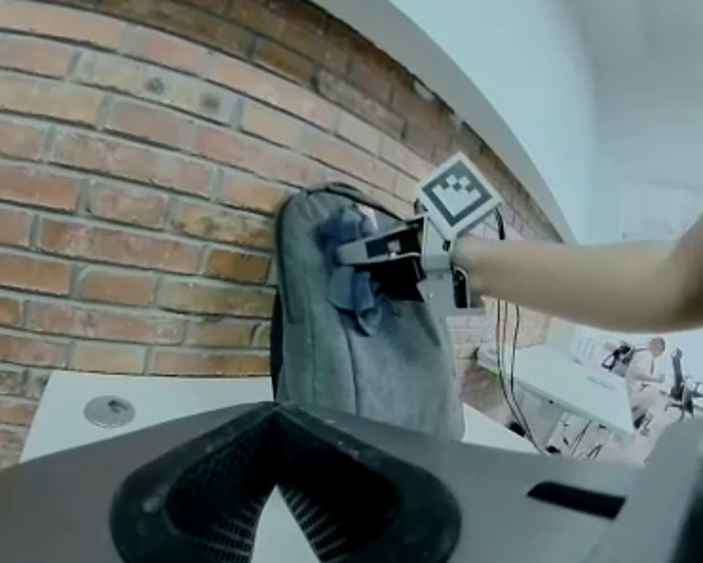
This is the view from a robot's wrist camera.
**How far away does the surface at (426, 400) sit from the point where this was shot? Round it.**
34 cm

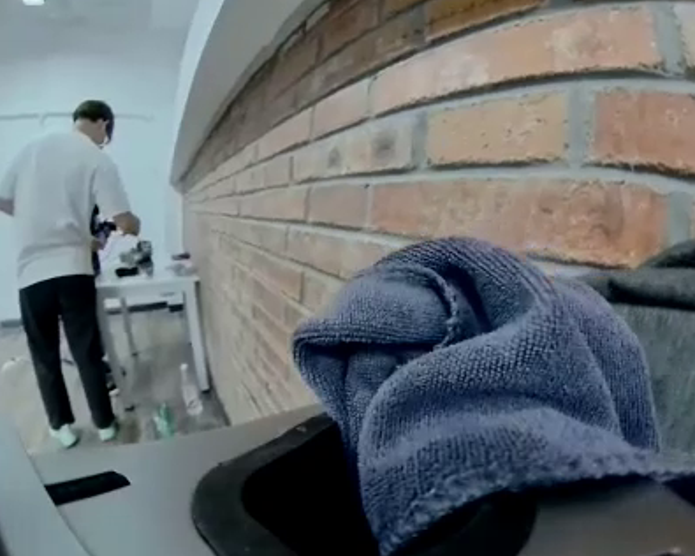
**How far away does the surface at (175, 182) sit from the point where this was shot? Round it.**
246 cm

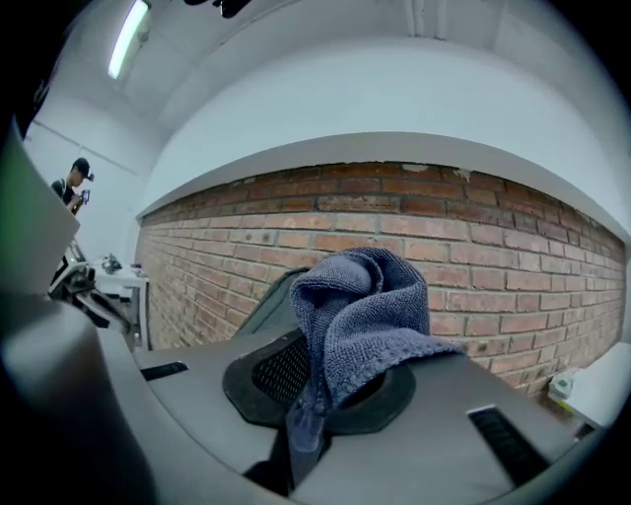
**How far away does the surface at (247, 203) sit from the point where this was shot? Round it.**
54 cm

